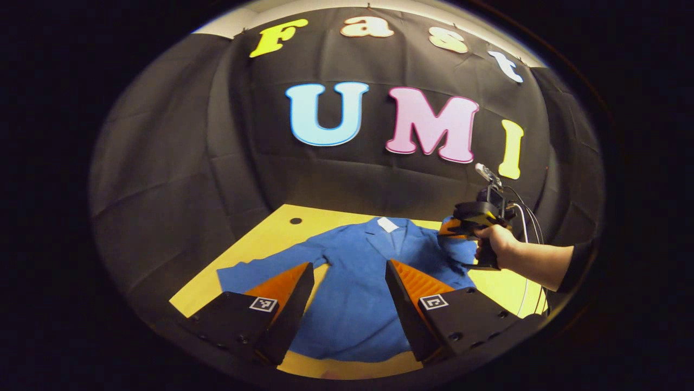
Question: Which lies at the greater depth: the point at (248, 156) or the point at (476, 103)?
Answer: The point at (248, 156)

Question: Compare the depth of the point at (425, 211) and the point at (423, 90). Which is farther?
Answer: The point at (425, 211)

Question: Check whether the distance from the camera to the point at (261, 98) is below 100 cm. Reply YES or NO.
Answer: YES

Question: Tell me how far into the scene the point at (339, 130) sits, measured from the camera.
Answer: 59.1 cm

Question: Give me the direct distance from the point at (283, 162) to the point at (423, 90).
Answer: 64.6 cm

